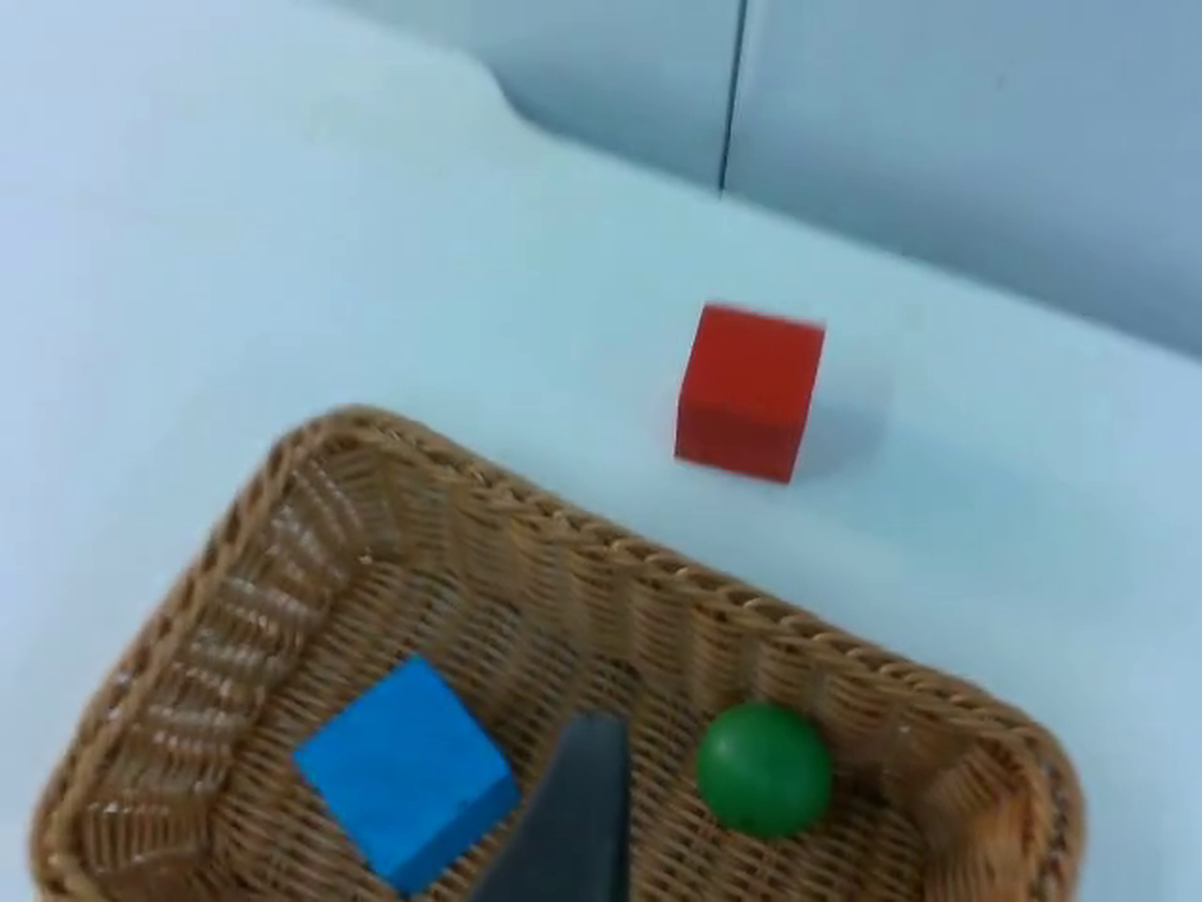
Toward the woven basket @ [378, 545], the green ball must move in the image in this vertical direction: up.
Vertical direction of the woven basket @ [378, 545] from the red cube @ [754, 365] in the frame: down
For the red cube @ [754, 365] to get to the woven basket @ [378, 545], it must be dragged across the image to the left.
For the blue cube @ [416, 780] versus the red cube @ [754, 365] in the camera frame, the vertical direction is down.
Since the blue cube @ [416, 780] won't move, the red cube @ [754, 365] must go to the left in the image to meet it.
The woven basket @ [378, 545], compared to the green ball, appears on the left side in the image.
